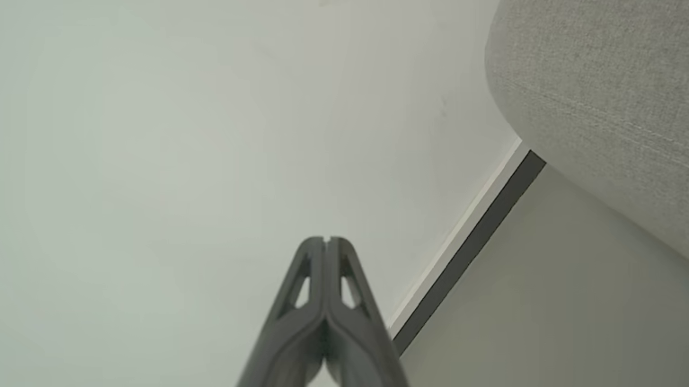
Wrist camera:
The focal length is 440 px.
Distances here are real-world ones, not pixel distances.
(1) What distance separates point x=377, y=109 from point x=648, y=268? Round it.
Solution: 41 centimetres
(2) Distance from camera to point x=238, y=204: does it exceed 50 centimetres? (yes/no)
Solution: Yes
(3) Determine whether point x=377, y=109 is located at a distance greater than 50 centimetres from the camera. (yes/no)
Solution: Yes
